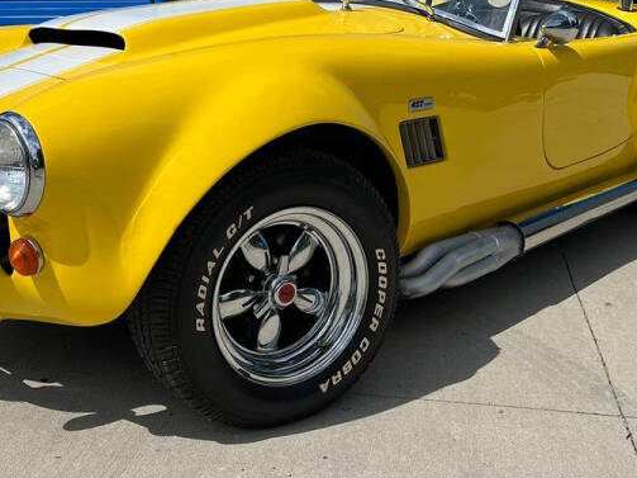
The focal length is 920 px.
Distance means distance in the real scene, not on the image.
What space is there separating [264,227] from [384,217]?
394 mm

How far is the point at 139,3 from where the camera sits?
8.78 meters

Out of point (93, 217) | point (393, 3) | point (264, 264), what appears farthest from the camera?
point (393, 3)

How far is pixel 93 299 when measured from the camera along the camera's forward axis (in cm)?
220

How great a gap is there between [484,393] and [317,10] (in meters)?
1.40

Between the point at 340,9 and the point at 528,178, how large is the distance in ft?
3.07

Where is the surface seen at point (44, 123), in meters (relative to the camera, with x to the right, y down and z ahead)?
(-0.63, -0.27, 2.09)

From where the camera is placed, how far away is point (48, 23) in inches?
126

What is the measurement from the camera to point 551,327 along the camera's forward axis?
3.36m

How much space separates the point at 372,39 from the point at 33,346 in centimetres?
153

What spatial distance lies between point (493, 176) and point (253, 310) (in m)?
1.06

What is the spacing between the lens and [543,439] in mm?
2584

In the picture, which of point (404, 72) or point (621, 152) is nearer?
point (404, 72)

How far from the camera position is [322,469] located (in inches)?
95.0

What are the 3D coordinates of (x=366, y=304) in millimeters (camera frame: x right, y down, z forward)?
(140, 193, 2731)

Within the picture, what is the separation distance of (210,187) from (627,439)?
4.40ft

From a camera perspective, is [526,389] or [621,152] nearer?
[526,389]

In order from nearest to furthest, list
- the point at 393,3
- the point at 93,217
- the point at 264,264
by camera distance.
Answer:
the point at 93,217 → the point at 264,264 → the point at 393,3

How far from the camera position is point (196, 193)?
7.25 ft

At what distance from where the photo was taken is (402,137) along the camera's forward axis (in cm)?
280

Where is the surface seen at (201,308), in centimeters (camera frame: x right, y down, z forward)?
(-30, 18, 234)

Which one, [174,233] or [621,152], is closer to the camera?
[174,233]

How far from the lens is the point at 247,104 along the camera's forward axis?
92.8 inches
